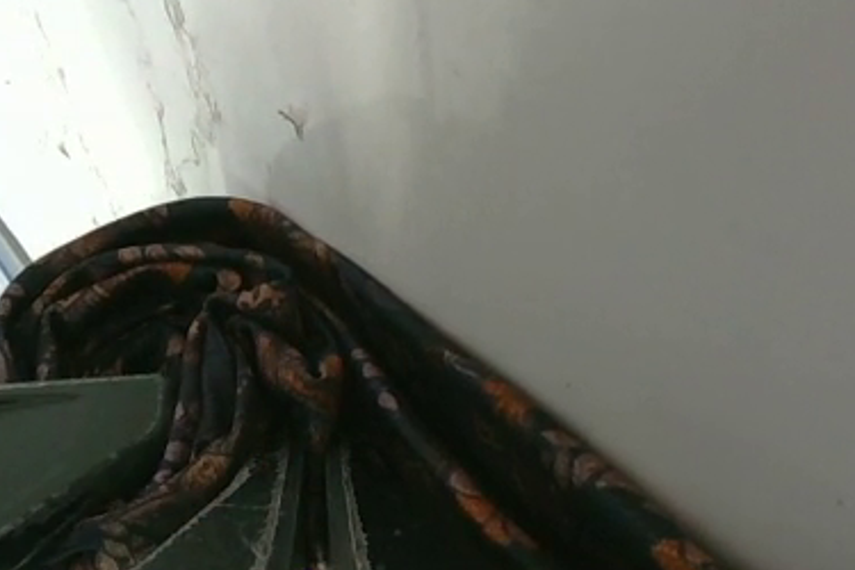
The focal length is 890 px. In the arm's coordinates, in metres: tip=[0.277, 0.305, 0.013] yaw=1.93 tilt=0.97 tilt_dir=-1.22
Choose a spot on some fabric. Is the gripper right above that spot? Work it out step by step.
Fabric: at (277, 343)
Going straight down, the gripper lands at: (351, 410)
Error right in the picture ≈ -0.001 m
Error up in the picture ≈ 0.027 m
Picture right, in the arm's axes = (cos(yaw), sin(yaw)) = (cos(1.93), sin(1.93)) = (-0.352, 0.936)
Picture up, in the arm's axes = (-sin(yaw), cos(yaw)) = (-0.936, -0.352)
Move = error right × picture right + error up × picture up = -0.001 × (-0.352, 0.936) + 0.027 × (-0.936, -0.352) = (-0.025, -0.010) m
Goal = tip + move = (0.277, 0.305) + (-0.025, -0.010) = (0.252, 0.295) m
Distance to move = √((-0.025)² + (-0.010)²) = 0.027 m
Lined up (within 0.02 m)? 0.027 ≥ 0.02, so no
